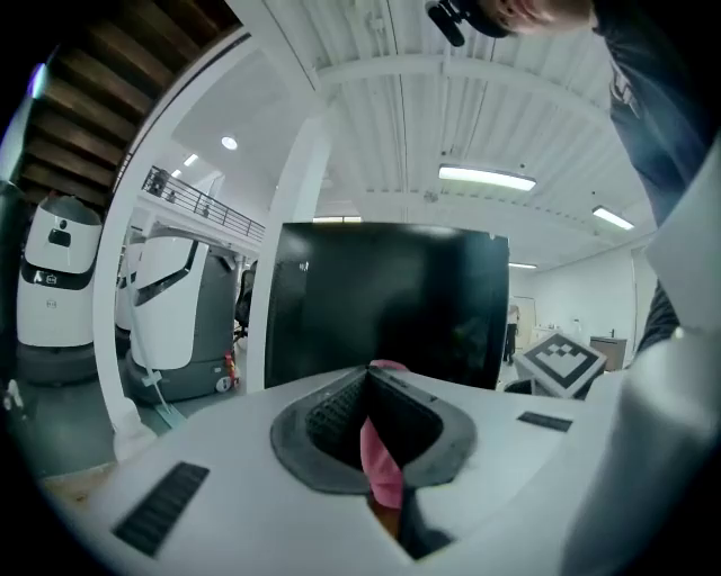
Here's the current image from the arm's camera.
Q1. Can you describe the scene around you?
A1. You're in a bright white indoor space with a ribbed ceiling, strip lights and a large dark screen straight ahead. Tall white and dark machines stand to the left near a staircase, and a person in dark clothing is close by on the right. Your gripper is in front of you over a pale surface, with something pink between or behind its jaws.

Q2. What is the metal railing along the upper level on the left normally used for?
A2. It keeps people from falling off the edge of the raised floor.

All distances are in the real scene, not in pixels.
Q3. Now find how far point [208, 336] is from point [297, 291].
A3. roughly 1146 millimeters

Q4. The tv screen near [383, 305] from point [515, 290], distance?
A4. roughly 6807 millimeters

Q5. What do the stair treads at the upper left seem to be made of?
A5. Brown wood.

